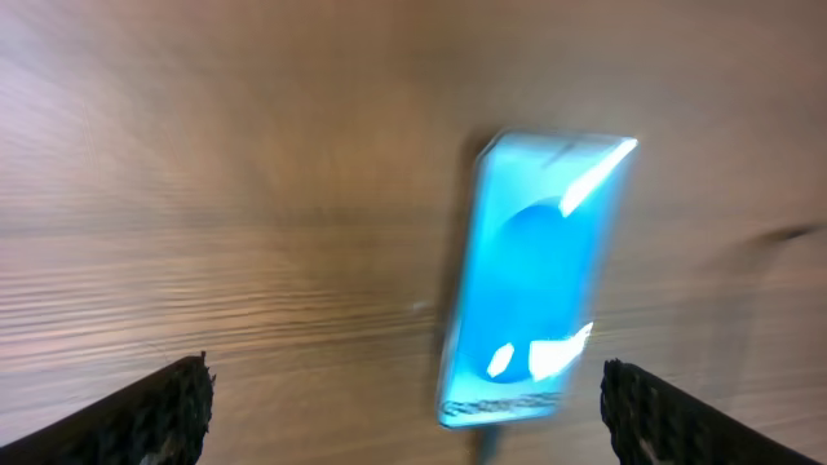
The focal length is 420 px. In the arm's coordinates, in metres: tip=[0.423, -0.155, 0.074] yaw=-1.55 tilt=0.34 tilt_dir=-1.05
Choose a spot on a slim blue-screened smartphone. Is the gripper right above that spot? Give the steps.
Slim blue-screened smartphone: pixel (549, 176)
Where the gripper would land: (352, 261)
Error right in the image ≈ 0.082 m
Error up in the image ≈ 0.033 m
Image right, in the arm's axes = (cos(yaw), sin(yaw)) = (cos(-1.55), sin(-1.55)) = (0.021, -1.000)
Image up, in the arm's axes = (-sin(yaw), cos(yaw)) = (1.000, 0.021)
Move = error right × image right + error up × image up = 0.082 × (0.021, -1.000) + 0.033 × (1.000, 0.021) = (0.035, -0.081) m
Goal = tip + move = (0.423, -0.155) + (0.035, -0.081) = (0.458, -0.236) m
Distance to move = √(0.035² + (-0.081)²) = 0.088 m
Lined up (within 0.02 m)? 0.088 ≥ 0.02, so no
